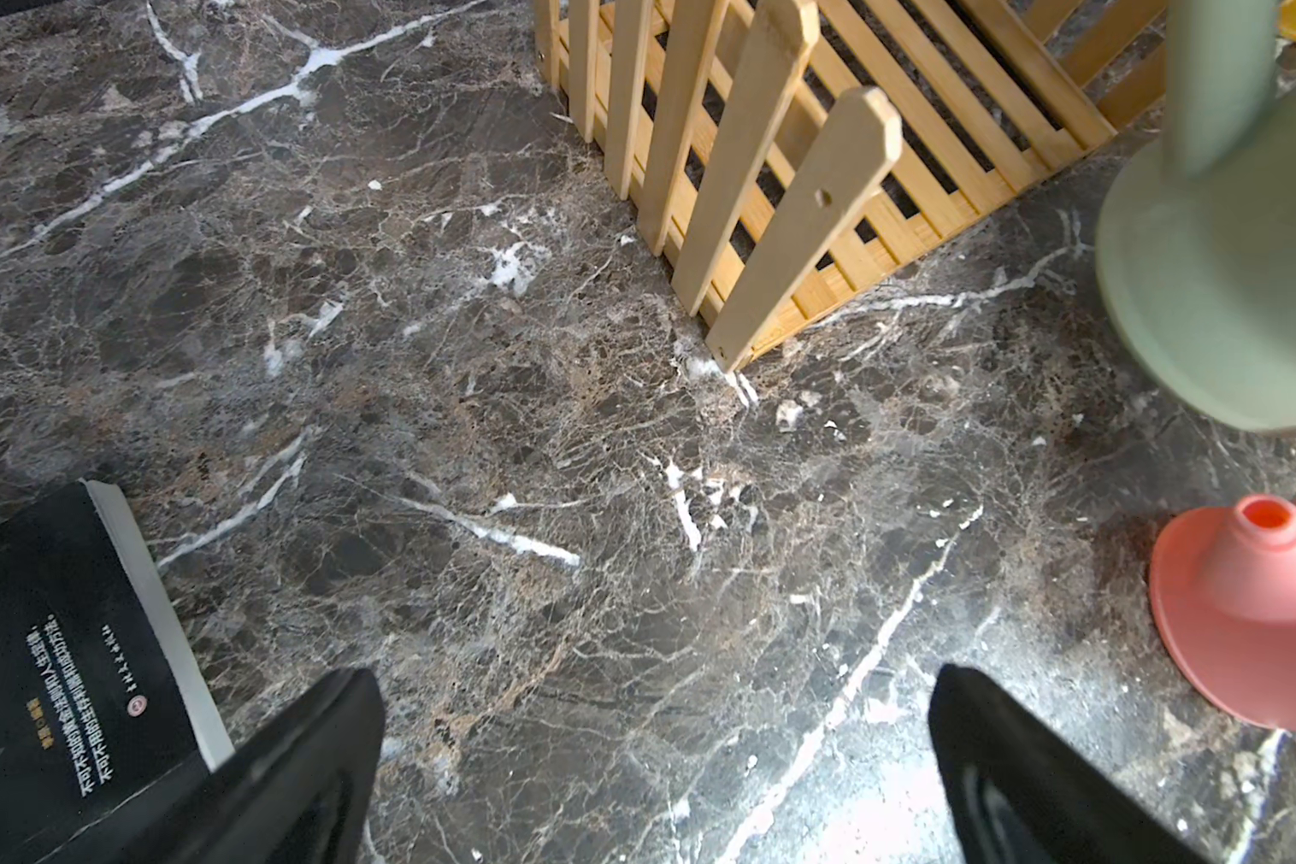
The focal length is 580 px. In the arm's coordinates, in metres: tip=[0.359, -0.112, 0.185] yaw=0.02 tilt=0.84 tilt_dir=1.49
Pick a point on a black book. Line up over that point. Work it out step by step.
Black book: at (31, 712)
Going straight down, the gripper lands at: (613, 636)
Error right in the image ≈ -0.212 m
Error up in the image ≈ -0.021 m
Image right, in the arm's axes = (cos(yaw), sin(yaw)) = (cos(0.02), sin(0.02)) = (1.000, 0.020)
Image up, in the arm's axes = (-sin(yaw), cos(yaw)) = (-0.020, 1.000)
Move = error right × image right + error up × image up = -0.212 × (1.000, 0.020) + (-0.021) × (-0.020, 1.000) = (-0.212, -0.025) m
Target = tip + move = (0.359, -0.112) + (-0.212, -0.025) = (0.147, -0.137) m
Length of the move = √((-0.212)² + (-0.025)²) = 0.213 m
Lined up before moving (within 0.02 m)? 0.213 ≥ 0.02, so no
